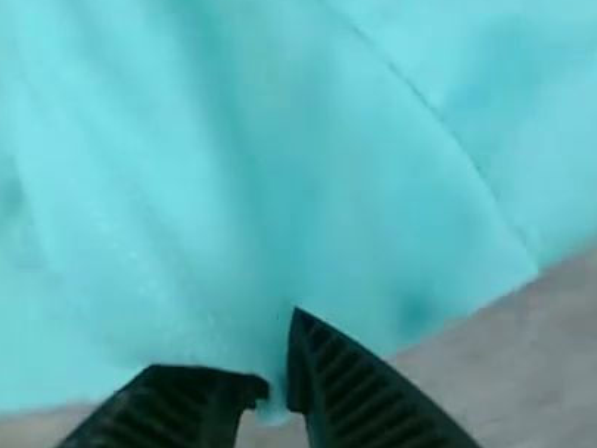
[request] From this vantage point, how far off is the surface at <400, 438> in m?
[reply] It's about 0.097 metres away.
[request] Along the viewing direction, how far away is the surface at <137, 397> in m?
[reply] The depth is 0.105 metres.
[request] Depth estimate for the surface at <503, 335>, please. In m, please.
[reply] Depth: 0.224 metres.
[request] Find the depth of the surface at <568, 388>. In m, please.
[reply] 0.235 metres.
[request] What's the range from the camera to the surface at <217, 447> in m?
[reply] Looks like 0.100 metres.
[request] Measure the straight-line distance from the surface at <568, 388> to the surface at <400, 438>. In m, please.
[reply] Around 0.162 metres, point to point.
[request] Which is closest to the camera between the surface at <413, 376> and the surface at <372, 388>?
[reply] The surface at <372, 388> is in front.
